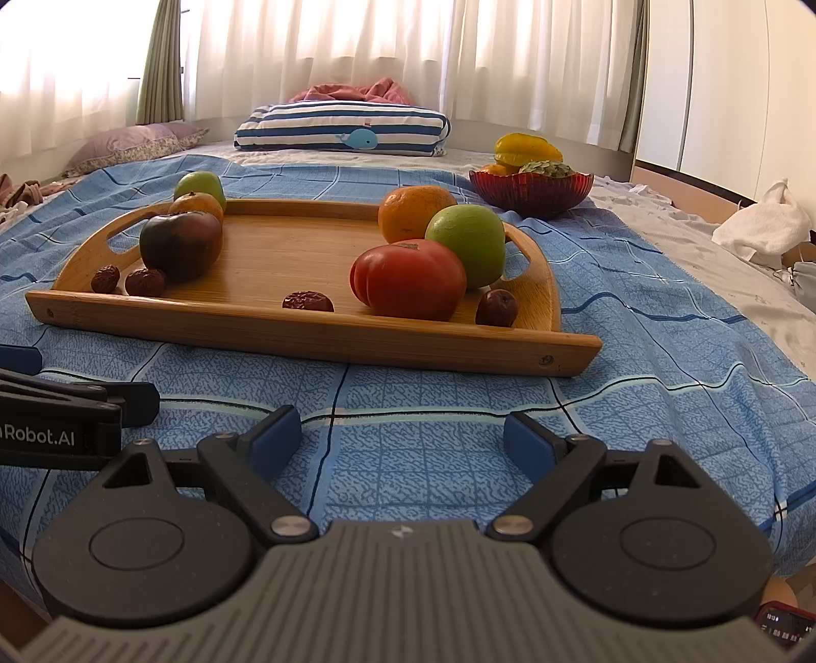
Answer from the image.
Which direction, right or left from the camera's perspective, does the dark fruit seen at [497, 309] travel if someone pushes it directly toward the orange fruit seen at [191, 201]? Answer: Left
From the camera's view, which side of the orange fruit seen at [191, 201] should I push, left or right, to slide it away from the dark fruit seen at [497, 309]? Answer: Right
